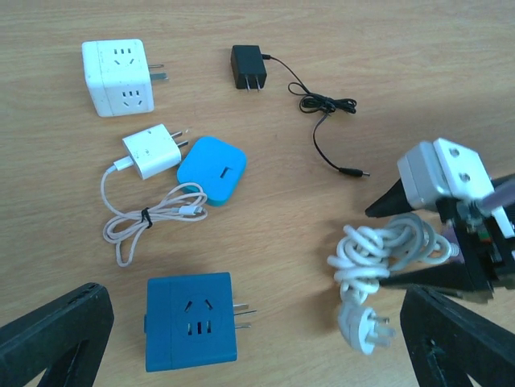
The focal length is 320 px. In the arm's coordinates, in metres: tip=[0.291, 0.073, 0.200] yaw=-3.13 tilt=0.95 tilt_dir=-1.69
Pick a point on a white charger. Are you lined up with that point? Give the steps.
White charger: pixel (118, 78)
Where the gripper would land if lowered vertically: (221, 333)
Error right in the image: about -0.110 m
Error up in the image: about 0.214 m
Image right, in the arm's axes = (cos(yaw), sin(yaw)) = (cos(-3.13), sin(-3.13)) = (-1.000, -0.012)
Image up, in the arm's axes = (-sin(yaw), cos(yaw)) = (0.012, -1.000)
Move = error right * image right + error up * image up = -0.110 * (-1.000, -0.012) + 0.214 * (0.012, -1.000) = (0.113, -0.213) m
Target = tip + move = (0.291, 0.073) + (0.113, -0.213) = (0.404, -0.140) m
Distance to move = sqrt(0.113^2 + (-0.213)^2) = 0.241 m
Lined up (within 0.02 m)? 0.241 >= 0.02, so no
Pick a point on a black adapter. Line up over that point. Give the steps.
Black adapter: pixel (247, 64)
Where the gripper would land if lowered vertically: (221, 333)
Error right in the image: about 0.015 m
Error up in the image: about 0.292 m
Image right, in the arm's axes = (cos(yaw), sin(yaw)) = (cos(-3.13), sin(-3.13)) = (-1.000, -0.012)
Image up, in the arm's axes = (-sin(yaw), cos(yaw)) = (0.012, -1.000)
Move = error right * image right + error up * image up = 0.015 * (-1.000, -0.012) + 0.292 * (0.012, -1.000) = (-0.011, -0.292) m
Target = tip + move = (0.291, 0.073) + (-0.011, -0.292) = (0.280, -0.219) m
Distance to move = sqrt((-0.011)^2 + (-0.292)^2) = 0.292 m
Lined up already (within 0.02 m)? 0.292 >= 0.02, so no
